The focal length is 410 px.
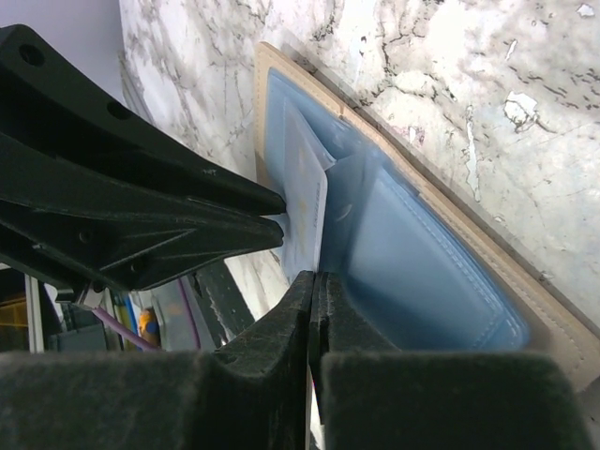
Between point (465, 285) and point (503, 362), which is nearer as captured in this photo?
point (503, 362)

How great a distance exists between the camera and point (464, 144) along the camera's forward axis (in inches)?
3.97

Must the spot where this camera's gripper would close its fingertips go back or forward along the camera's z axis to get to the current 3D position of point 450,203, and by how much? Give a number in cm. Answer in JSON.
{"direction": "back", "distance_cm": 4.3}

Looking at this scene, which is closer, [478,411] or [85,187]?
[478,411]

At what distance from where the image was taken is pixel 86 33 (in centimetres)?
58.3

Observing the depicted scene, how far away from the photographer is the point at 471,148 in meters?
0.099

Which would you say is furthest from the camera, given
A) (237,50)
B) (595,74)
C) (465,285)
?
(237,50)

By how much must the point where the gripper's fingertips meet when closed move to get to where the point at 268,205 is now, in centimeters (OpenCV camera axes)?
(-2.1, -2.8, 3.6)

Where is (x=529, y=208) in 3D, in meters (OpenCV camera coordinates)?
(0.052, -0.004, 0.088)

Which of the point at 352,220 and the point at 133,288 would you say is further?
the point at 133,288

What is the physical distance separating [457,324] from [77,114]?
0.506ft

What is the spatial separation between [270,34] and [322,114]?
0.066 m

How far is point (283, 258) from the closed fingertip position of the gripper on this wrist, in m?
0.062

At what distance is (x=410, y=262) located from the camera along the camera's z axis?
117mm

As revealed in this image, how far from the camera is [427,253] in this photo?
0.363 feet

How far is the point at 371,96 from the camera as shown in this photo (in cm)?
13.0

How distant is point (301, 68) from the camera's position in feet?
0.512

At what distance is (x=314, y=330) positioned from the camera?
90 millimetres

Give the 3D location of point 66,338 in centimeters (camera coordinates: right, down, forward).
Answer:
(-118.2, 57.9, 216.0)

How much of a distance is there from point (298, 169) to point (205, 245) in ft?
0.184

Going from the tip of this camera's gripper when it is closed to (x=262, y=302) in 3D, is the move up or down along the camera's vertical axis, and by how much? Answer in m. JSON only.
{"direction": "down", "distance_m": 0.031}

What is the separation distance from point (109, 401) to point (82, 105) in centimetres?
16.0

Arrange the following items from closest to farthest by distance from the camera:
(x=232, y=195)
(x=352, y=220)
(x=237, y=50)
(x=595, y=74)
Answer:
(x=595, y=74) < (x=352, y=220) < (x=232, y=195) < (x=237, y=50)

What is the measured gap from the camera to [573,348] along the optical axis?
81mm

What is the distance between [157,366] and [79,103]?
0.522ft

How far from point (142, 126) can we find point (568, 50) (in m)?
0.155

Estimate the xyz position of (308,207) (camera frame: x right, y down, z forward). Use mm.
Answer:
(4, -7, 159)
